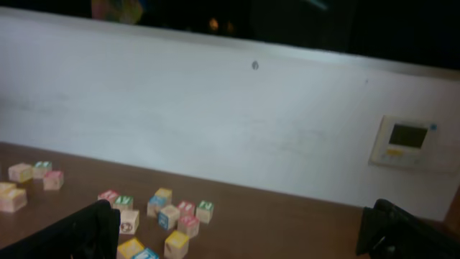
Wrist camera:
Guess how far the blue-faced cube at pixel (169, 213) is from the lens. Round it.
approx. 18 in
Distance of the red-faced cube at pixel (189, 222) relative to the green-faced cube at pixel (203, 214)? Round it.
approx. 2 in
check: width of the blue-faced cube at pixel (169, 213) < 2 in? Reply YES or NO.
YES
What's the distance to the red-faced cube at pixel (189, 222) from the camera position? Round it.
approx. 17 in
